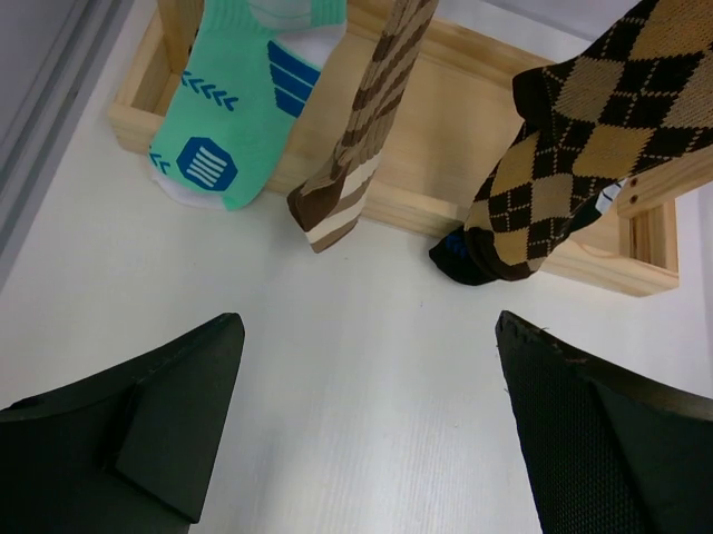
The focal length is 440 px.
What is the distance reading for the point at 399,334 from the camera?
0.412 m

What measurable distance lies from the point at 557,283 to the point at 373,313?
0.213 m

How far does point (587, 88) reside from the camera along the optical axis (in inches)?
9.23

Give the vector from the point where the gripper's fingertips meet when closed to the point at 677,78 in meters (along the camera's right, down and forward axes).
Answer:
(0.141, -0.104, 0.044)

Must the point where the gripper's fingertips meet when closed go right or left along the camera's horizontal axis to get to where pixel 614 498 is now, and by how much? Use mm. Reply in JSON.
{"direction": "right", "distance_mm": 44}

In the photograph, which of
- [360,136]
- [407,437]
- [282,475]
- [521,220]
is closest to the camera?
[360,136]

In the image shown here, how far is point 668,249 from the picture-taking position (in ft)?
1.510

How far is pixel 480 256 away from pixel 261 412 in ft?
0.747

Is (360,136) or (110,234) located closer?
(360,136)

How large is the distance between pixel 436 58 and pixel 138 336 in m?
0.433

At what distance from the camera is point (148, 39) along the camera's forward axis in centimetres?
37.4

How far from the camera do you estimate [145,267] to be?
372 mm

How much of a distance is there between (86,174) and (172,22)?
0.497 feet

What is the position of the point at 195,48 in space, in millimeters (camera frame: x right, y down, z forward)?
(-119, -157, 307)

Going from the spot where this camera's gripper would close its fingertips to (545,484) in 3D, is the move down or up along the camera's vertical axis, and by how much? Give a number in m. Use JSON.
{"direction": "down", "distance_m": 0.035}

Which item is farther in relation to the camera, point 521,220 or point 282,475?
point 282,475

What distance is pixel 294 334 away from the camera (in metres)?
0.387

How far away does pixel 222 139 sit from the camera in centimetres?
34.6

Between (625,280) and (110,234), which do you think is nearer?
(110,234)

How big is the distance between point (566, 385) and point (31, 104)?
50.9 centimetres

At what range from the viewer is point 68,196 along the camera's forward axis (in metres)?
0.373

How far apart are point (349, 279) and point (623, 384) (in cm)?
33.6

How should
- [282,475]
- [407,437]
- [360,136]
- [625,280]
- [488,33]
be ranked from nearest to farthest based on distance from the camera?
1. [360,136]
2. [282,475]
3. [407,437]
4. [625,280]
5. [488,33]

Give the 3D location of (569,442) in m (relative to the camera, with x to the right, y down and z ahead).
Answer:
(0.045, 0.038, 0.094)

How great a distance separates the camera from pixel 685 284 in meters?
0.518

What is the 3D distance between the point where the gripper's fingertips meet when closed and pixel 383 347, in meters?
0.261

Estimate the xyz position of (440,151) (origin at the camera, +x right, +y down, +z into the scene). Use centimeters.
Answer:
(8.6, -12.8, 47.8)
